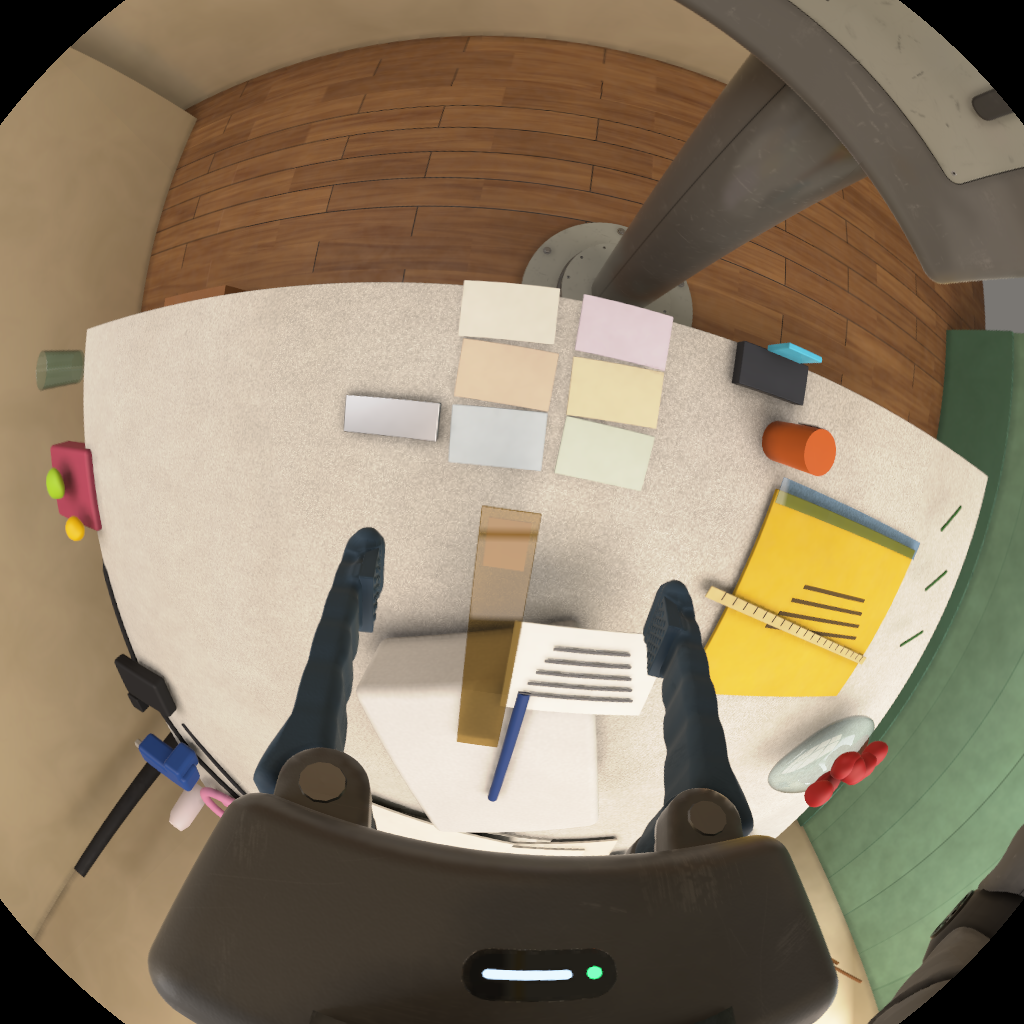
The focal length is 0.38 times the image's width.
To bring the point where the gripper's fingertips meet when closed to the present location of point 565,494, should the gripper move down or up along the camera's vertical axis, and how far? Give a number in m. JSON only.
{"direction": "up", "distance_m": 0.057}

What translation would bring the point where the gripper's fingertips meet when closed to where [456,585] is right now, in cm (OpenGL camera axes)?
(-8.4, -7.2, -37.3)

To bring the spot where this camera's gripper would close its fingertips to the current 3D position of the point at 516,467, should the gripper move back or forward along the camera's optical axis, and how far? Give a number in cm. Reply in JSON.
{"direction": "forward", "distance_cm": 31.7}

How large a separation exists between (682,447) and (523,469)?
0.21 m

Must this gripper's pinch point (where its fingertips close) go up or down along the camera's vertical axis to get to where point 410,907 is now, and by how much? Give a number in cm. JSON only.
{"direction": "down", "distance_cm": 1.6}

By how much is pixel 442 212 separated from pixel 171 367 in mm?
955

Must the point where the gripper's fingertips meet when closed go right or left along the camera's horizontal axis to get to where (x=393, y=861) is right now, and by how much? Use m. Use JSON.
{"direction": "left", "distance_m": 0.020}

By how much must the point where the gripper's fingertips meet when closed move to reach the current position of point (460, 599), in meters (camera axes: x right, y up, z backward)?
(-0.079, -0.094, -0.380)

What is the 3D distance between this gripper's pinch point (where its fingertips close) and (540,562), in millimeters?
361

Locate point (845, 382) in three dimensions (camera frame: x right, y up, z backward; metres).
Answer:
(1.314, 0.510, -1.063)

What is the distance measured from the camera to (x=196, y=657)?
0.64 m

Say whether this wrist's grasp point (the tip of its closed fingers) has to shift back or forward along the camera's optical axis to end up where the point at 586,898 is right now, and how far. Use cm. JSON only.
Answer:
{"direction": "back", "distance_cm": 14.0}

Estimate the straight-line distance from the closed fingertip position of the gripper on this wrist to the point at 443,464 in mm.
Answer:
347

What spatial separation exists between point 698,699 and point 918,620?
43.66 inches

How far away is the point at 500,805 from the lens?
518 millimetres

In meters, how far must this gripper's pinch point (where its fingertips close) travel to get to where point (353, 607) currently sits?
0.08

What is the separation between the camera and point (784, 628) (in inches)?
21.04

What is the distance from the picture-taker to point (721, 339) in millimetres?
429

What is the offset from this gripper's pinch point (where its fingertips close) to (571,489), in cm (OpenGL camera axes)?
(7.4, 6.3, -32.5)

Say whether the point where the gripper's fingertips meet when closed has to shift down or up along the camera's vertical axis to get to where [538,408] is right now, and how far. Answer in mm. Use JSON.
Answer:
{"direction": "up", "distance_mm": 162}
